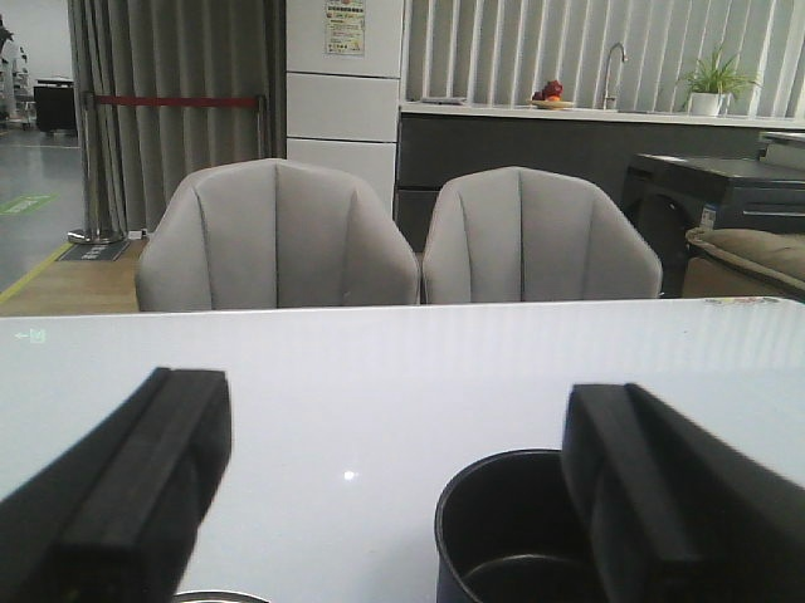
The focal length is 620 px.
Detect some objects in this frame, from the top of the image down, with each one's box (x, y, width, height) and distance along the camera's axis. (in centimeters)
1. beige upholstered chair: [136, 160, 283, 152]; 116.4 cm
2. beige upholstered chair: [423, 167, 239, 137]; 127.0 cm
3. brown cushion: [687, 229, 118, 65]; 166.6 cm
4. black cylindrical container: [435, 450, 171, 153]; 44.3 cm

